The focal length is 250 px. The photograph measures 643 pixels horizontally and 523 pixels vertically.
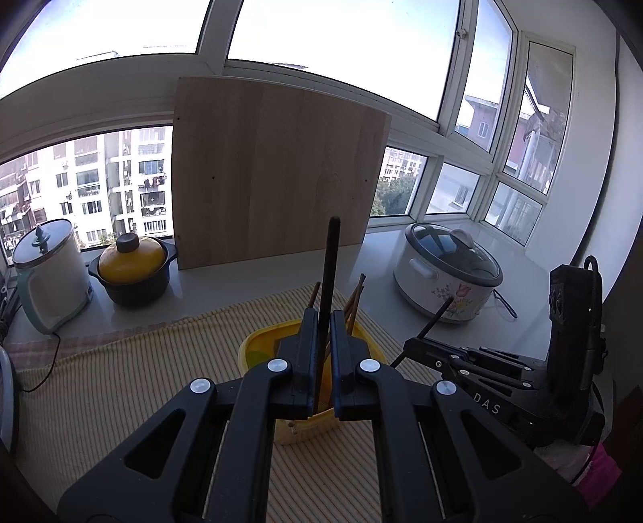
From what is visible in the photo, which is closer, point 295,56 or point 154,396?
point 154,396

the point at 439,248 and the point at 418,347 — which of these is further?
the point at 439,248

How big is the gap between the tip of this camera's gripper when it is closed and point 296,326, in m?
0.157

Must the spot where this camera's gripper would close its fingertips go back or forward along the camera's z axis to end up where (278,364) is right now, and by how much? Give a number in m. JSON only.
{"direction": "back", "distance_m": 0.051}

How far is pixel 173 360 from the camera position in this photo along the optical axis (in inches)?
12.26

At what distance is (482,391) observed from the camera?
0.342 feet

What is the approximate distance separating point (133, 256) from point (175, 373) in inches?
8.74

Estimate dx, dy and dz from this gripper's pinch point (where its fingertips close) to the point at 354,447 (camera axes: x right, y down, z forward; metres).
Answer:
(0.045, 0.229, 0.131)

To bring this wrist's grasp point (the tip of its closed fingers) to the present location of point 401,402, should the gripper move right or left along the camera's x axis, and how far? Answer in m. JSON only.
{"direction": "right", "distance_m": 0.023}

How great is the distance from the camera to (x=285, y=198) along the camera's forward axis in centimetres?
57.0

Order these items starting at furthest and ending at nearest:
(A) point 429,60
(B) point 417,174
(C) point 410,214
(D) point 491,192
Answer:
(D) point 491,192
(C) point 410,214
(B) point 417,174
(A) point 429,60

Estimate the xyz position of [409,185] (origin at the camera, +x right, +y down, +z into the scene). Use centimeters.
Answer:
(37.8, -29.6, 99.7)

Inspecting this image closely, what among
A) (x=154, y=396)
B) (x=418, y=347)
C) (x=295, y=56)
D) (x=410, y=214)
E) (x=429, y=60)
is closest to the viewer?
(x=418, y=347)

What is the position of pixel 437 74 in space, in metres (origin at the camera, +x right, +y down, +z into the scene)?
(0.474, -0.738, 0.735)

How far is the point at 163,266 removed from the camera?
1.275 ft

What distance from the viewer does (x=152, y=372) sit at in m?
0.280

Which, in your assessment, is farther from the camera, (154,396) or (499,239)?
(499,239)

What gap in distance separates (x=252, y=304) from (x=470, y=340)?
0.505 m

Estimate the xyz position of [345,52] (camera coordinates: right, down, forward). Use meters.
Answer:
(0.066, -0.572, 0.532)

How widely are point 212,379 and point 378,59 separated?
0.913 metres

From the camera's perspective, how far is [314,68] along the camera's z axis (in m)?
0.524

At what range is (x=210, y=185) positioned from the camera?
455 millimetres

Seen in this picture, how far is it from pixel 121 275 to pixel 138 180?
0.248 metres

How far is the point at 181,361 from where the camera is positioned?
316 mm

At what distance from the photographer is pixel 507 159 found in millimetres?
1249

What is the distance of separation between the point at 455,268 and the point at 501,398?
1.322ft

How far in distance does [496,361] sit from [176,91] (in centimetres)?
60.5
